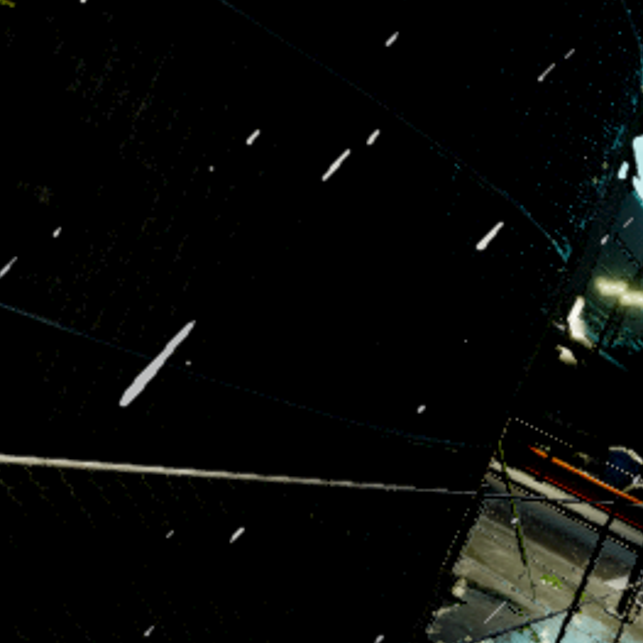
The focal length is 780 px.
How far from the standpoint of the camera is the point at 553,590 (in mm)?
17778

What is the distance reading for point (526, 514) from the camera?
2691 cm

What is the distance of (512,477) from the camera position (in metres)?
32.3

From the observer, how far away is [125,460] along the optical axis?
24.5 feet

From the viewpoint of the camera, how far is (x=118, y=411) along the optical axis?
733cm
